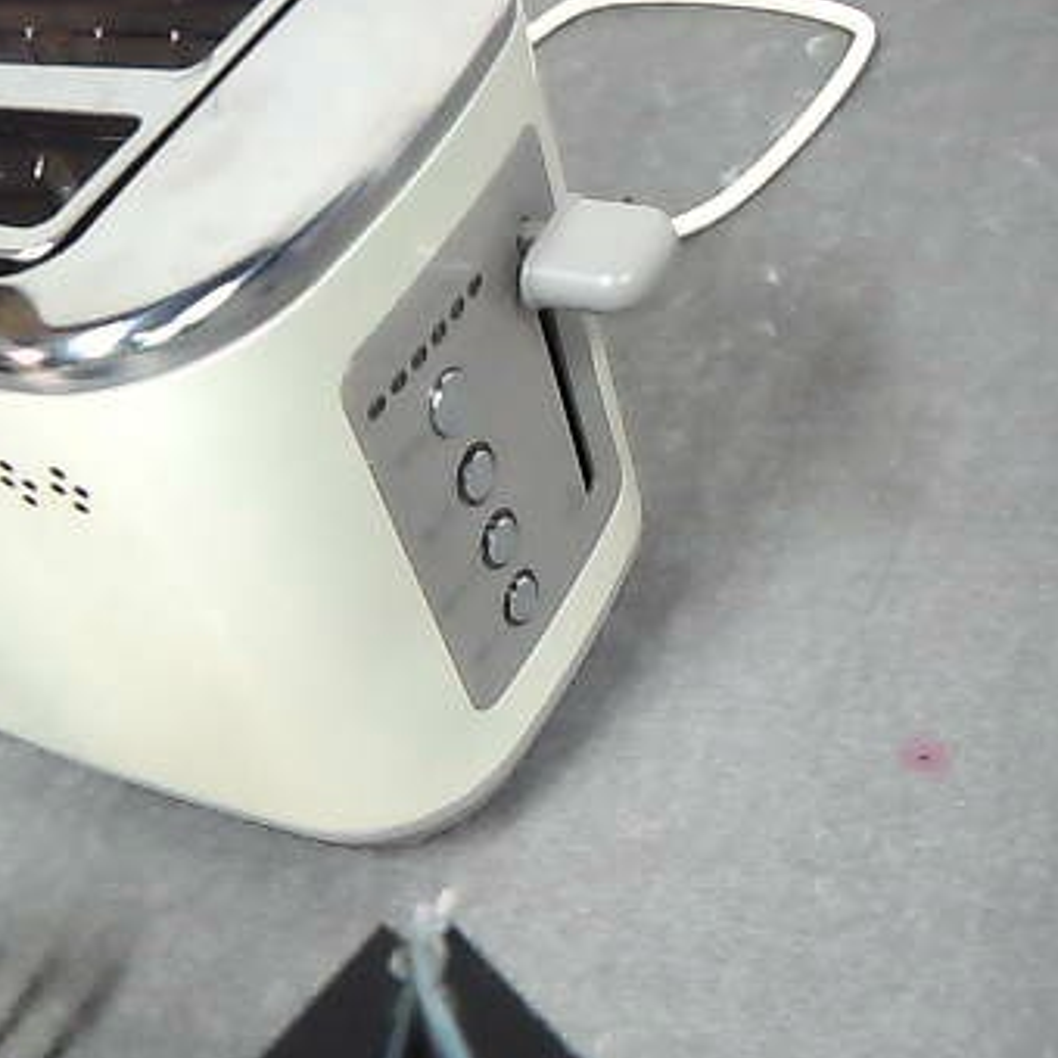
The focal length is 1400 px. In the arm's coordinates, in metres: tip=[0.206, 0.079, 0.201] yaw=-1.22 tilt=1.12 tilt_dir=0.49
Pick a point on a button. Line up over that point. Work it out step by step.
Button: at (449, 402)
Spot straight below the gripper: below the image
Error right in the image ~ -0.015 m
Error up in the image ~ 0.165 m
Image right, in the arm's axes = (cos(yaw), sin(yaw)) = (cos(-1.22), sin(-1.22)) = (0.344, -0.939)
Image up, in the arm's axes = (-sin(yaw), cos(yaw)) = (0.939, 0.344)
Move = error right * image right + error up * image up = -0.015 * (0.344, -0.939) + 0.165 * (0.939, 0.344) = (0.150, 0.071) m
Goal = tip + move = (0.206, 0.079) + (0.150, 0.071) = (0.356, 0.150) m
Distance to move = sqrt(0.150**2 + 0.071**2) = 0.166 m
Lined up already (within 0.02 m)? 0.166 >= 0.02, so no
